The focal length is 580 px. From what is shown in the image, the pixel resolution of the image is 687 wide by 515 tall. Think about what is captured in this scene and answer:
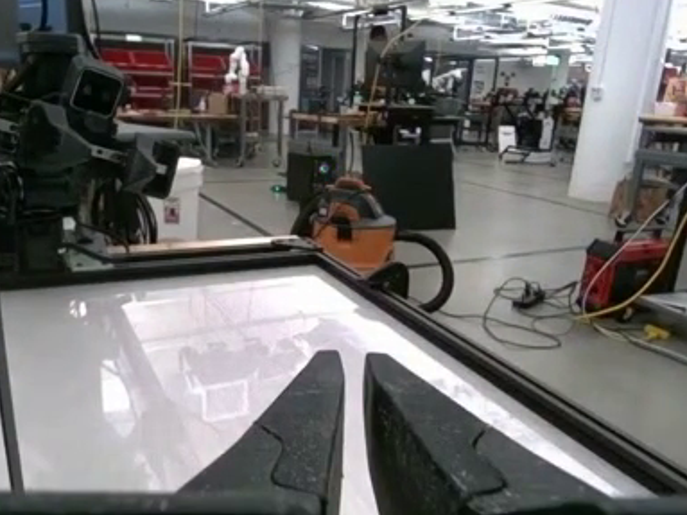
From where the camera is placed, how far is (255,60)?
4.522m

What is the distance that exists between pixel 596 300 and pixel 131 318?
258.2cm

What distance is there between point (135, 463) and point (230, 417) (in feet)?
0.284

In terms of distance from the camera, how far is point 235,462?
64 millimetres

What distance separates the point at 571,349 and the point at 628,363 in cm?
20.5

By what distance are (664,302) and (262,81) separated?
3.218 m

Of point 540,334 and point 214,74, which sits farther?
point 214,74

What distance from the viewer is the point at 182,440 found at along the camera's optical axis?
0.411 m

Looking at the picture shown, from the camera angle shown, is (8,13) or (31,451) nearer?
(31,451)

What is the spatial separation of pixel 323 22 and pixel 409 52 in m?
1.230

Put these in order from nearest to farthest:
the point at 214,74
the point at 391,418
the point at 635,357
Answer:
the point at 391,418, the point at 635,357, the point at 214,74

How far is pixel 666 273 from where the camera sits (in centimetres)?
276.0

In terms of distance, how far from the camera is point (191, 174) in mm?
3026

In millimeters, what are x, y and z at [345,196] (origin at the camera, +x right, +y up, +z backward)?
(2, 281, -2712)

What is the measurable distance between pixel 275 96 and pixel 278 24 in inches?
21.36

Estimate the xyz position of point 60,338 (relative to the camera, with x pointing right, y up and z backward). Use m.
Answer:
(-0.285, -0.081, -0.559)

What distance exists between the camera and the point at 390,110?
3517mm

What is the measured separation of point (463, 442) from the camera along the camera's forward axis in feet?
0.228

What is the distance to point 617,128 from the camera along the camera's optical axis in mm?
3930

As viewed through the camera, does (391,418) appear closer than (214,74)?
Yes

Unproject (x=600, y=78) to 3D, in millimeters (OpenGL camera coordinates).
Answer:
(1659, 1165, -3944)

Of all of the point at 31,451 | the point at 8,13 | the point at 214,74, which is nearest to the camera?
the point at 31,451

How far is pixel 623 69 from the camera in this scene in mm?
3861
